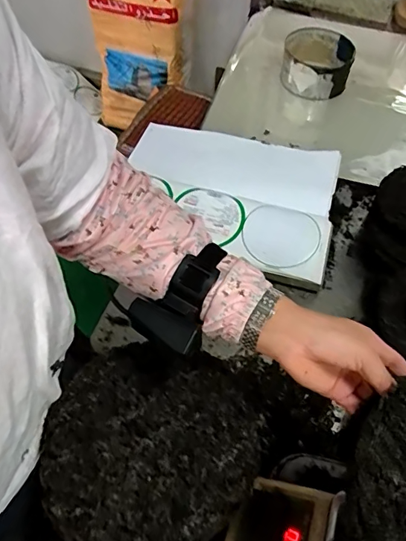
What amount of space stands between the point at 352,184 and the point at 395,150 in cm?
21.5

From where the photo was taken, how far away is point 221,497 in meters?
0.417

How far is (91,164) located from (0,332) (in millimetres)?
145

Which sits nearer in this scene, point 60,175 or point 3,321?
point 3,321

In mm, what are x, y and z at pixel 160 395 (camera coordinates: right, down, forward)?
(-42, 130, 466)

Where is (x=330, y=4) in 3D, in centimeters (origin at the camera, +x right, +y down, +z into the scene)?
(39.4, -81.5, 132.4)

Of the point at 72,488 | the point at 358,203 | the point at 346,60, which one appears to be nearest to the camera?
the point at 72,488

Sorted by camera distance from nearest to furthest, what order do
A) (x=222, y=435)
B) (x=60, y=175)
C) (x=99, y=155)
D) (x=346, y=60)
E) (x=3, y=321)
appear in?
1. (x=3, y=321)
2. (x=60, y=175)
3. (x=99, y=155)
4. (x=222, y=435)
5. (x=346, y=60)

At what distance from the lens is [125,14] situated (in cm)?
158.8

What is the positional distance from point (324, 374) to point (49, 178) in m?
0.286

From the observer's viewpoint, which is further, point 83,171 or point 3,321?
point 83,171

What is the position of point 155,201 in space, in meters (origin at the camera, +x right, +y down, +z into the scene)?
(-0.042, -0.064, 0.414)

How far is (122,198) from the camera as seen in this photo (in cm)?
40.1

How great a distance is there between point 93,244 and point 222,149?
75.2 cm

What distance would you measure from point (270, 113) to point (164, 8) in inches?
19.78

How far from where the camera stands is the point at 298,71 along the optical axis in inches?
43.03

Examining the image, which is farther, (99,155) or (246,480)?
(246,480)

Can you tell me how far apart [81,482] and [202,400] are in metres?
0.134

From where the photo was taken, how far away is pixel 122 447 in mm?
430

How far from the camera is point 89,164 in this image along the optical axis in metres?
0.349

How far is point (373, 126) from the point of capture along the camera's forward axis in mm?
1177

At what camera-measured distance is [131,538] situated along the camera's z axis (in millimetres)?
385

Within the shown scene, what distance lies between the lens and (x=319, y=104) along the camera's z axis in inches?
45.50
